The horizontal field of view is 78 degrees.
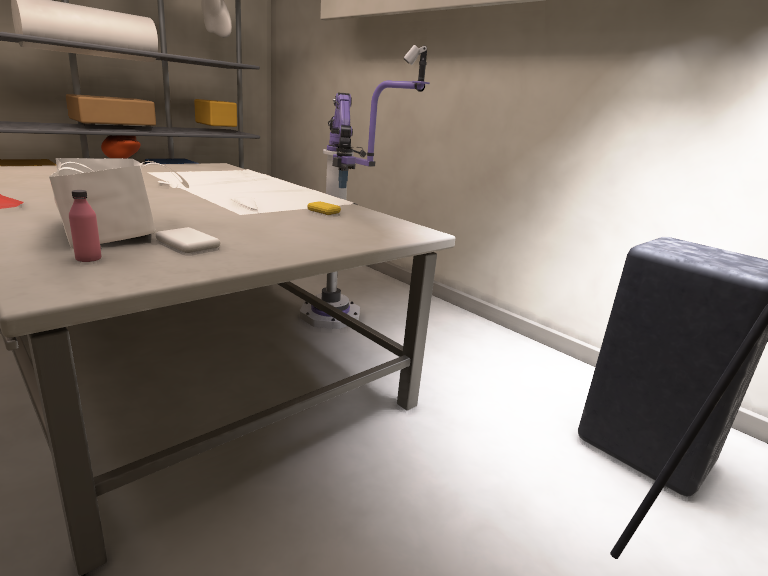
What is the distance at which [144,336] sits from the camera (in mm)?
2493

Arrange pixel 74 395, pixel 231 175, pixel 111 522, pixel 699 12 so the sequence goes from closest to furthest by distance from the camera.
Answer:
pixel 74 395, pixel 111 522, pixel 699 12, pixel 231 175

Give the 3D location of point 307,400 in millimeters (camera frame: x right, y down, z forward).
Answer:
(-266, 391, 1657)

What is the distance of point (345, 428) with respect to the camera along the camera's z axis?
193.5 cm

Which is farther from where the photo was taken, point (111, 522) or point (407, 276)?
point (407, 276)

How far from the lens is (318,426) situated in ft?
6.338

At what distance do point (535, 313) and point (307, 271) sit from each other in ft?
6.244

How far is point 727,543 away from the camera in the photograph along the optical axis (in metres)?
1.556

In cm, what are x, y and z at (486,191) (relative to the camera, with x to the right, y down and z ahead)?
(64.5, -60.7, 299.6)

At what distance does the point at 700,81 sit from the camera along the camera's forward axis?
2.084 meters

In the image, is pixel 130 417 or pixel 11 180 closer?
pixel 130 417

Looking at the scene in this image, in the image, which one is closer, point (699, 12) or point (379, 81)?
point (699, 12)

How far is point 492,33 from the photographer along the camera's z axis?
2.766 metres

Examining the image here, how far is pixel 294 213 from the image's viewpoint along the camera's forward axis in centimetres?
195.3

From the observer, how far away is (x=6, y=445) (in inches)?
66.38

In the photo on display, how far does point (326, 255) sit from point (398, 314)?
161.6 centimetres

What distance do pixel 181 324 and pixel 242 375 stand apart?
0.663 metres

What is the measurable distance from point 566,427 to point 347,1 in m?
2.870

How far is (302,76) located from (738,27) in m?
3.190

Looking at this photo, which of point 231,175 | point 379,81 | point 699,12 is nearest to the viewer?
point 699,12

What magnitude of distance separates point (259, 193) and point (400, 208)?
149.6cm

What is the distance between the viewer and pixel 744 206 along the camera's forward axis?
6.733ft

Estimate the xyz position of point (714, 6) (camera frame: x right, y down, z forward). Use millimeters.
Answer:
(1389, -1183, 2001)
